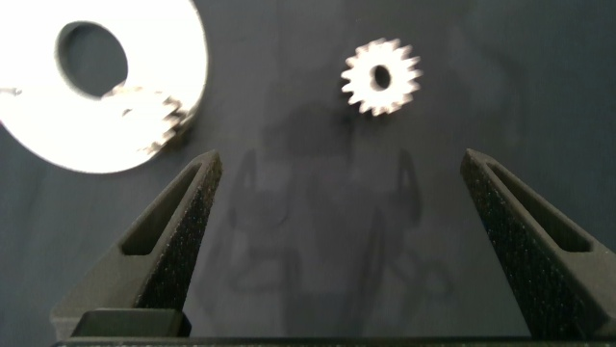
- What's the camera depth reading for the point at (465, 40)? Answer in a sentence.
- It's 19.8 centimeters away.
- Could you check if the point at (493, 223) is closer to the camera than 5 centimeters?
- No.
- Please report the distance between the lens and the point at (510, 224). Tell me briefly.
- Around 9.2 centimeters.
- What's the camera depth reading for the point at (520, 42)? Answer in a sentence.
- Its depth is about 19.8 centimeters.
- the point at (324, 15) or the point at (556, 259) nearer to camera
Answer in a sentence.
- That would be the point at (556, 259).
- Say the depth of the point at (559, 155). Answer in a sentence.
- It's roughly 21.0 centimeters from the lens.
